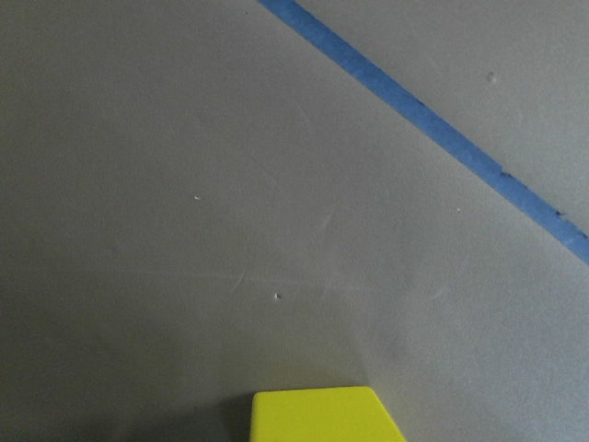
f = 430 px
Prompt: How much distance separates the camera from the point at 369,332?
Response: 7.1 inches

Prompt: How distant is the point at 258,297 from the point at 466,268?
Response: 3.5 inches

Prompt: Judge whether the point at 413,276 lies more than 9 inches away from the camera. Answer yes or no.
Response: No

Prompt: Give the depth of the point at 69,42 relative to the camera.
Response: 6.8 inches

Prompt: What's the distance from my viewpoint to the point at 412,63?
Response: 7.2 inches

